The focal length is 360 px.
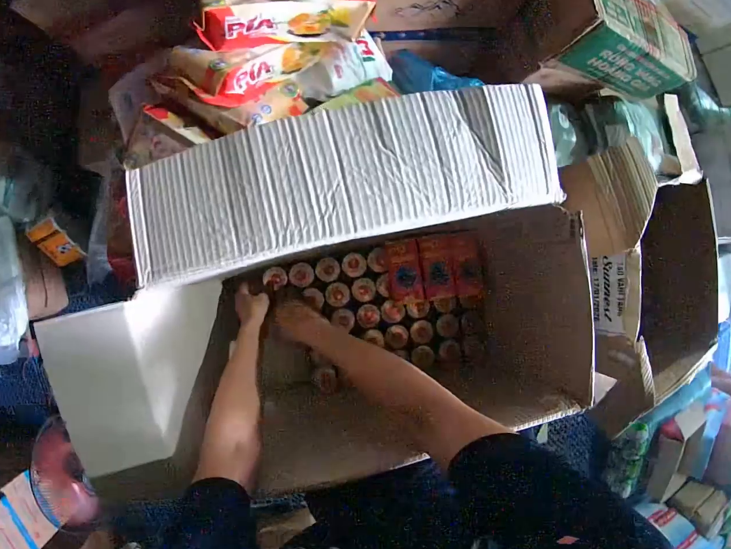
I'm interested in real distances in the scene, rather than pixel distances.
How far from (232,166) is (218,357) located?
298 millimetres

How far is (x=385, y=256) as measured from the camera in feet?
2.20

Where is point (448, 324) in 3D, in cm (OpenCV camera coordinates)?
(16.9, 9.9, 70.1)

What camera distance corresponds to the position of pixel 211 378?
442 mm

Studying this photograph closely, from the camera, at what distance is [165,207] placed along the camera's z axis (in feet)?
1.03

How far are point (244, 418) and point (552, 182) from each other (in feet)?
1.47

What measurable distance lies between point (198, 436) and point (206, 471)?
5.1 centimetres

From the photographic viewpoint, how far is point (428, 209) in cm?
33.9

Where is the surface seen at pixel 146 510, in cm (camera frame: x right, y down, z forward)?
(-23.7, 27.0, 27.9)

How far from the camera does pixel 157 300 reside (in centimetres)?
33.1

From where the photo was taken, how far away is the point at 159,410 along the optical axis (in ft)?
1.08

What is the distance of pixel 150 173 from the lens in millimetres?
313

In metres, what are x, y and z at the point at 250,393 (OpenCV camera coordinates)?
(-0.144, 0.152, 0.418)

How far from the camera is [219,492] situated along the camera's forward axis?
296 mm

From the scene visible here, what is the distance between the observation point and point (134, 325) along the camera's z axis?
1.018ft
